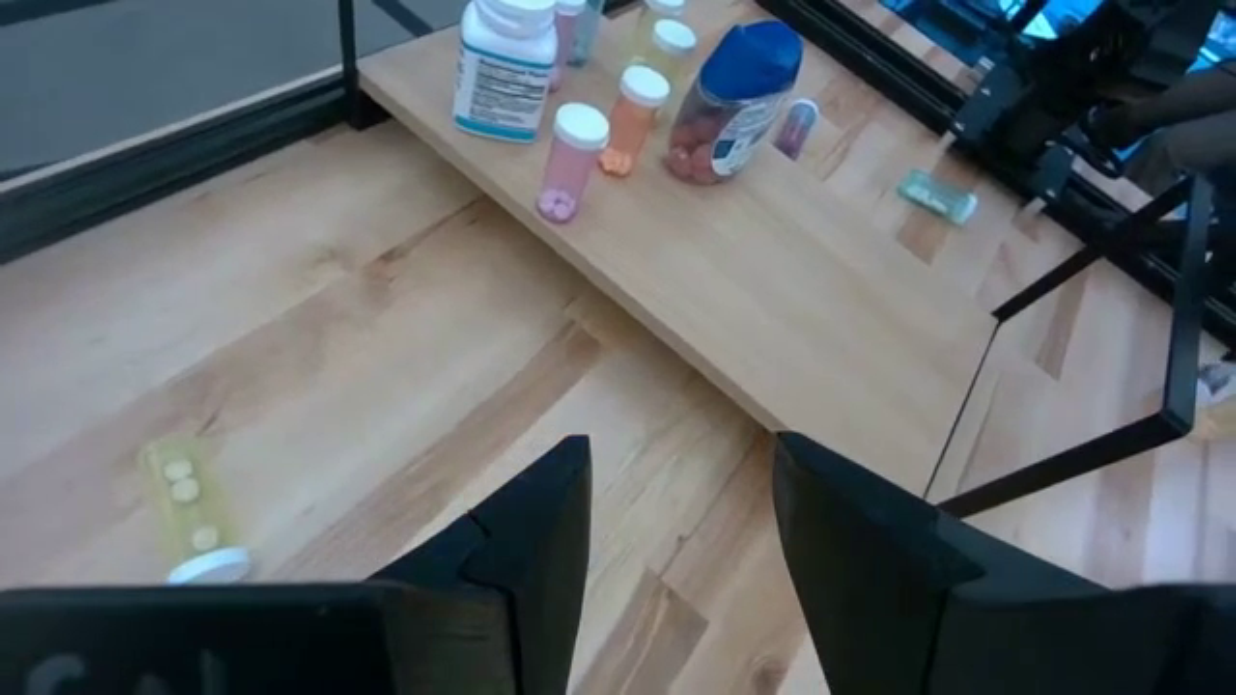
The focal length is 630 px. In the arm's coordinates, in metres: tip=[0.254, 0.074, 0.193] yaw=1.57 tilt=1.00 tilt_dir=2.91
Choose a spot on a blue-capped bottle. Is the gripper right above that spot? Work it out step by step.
Blue-capped bottle: at (748, 74)
Spot straight below the gripper: (491, 653)
Error right in the picture ≈ 0.085 m
Error up in the picture ≈ 0.272 m
Picture right, in the arm's axes = (cos(yaw), sin(yaw)) = (cos(1.57), sin(1.57)) = (0.001, 1.000)
Picture up, in the arm's axes = (-sin(yaw), cos(yaw)) = (-1.000, 0.001)
Move = error right × picture right + error up × picture up = 0.085 × (0.001, 1.000) + 0.272 × (-1.000, 0.001) = (-0.272, 0.085) m
Goal = tip + move = (0.254, 0.074) + (-0.272, 0.085) = (-0.018, 0.159) m
Distance to move = √((-0.272)² + 0.085²) = 0.285 m
Lined up (within 0.02 m)? 0.285 ≥ 0.02, so no
